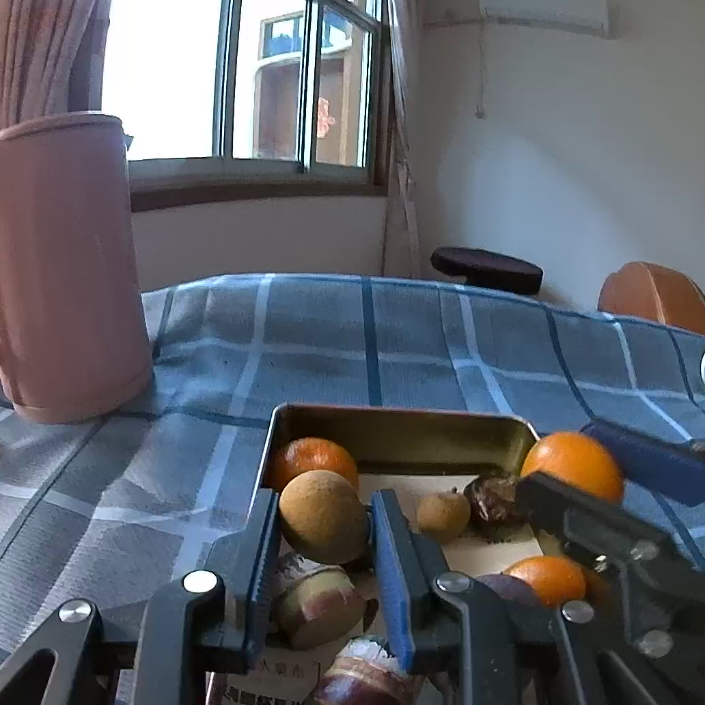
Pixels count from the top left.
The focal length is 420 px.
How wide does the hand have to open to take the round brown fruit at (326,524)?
2.3 cm
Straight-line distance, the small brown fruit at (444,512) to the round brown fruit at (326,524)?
11.1 cm
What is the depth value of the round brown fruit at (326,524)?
10.5 cm
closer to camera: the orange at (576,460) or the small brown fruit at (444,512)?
the orange
